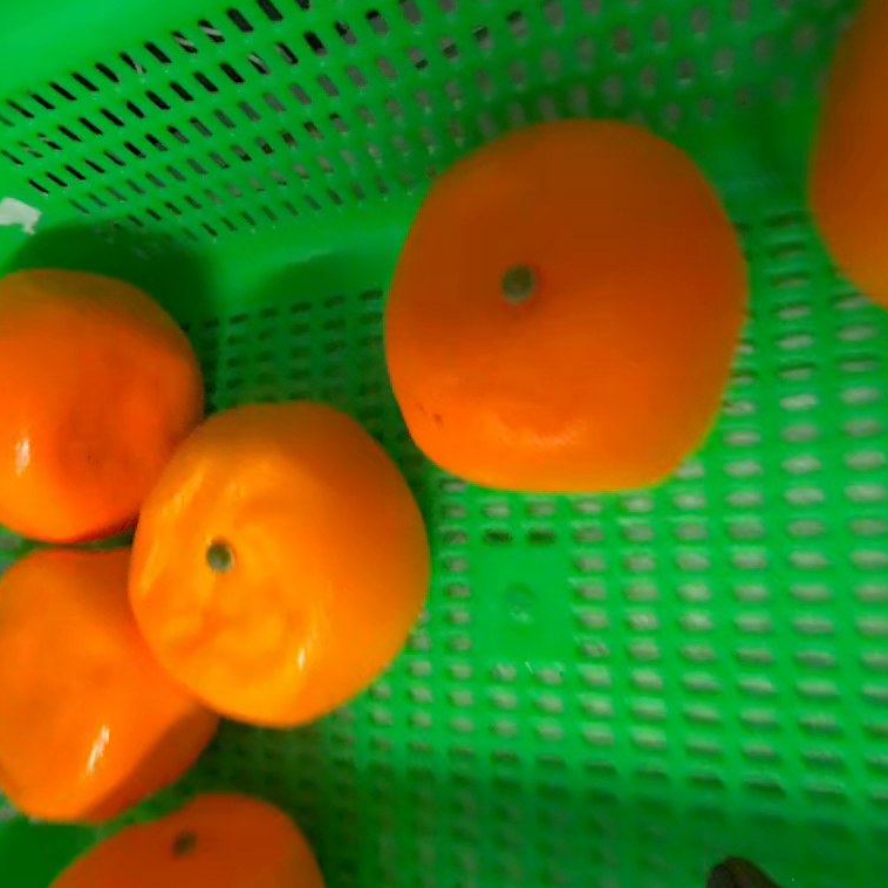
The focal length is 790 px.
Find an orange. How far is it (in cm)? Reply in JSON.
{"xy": [568, 281], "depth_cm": 14.3}
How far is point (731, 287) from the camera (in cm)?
14.7
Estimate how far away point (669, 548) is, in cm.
18.5
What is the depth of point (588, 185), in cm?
14.4
